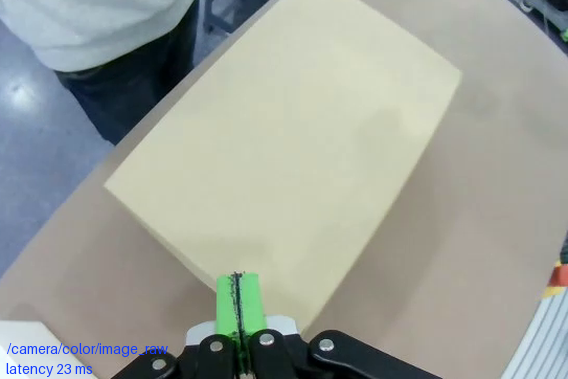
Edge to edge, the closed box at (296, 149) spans 214 millimetres.
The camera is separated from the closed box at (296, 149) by 337 millimetres.
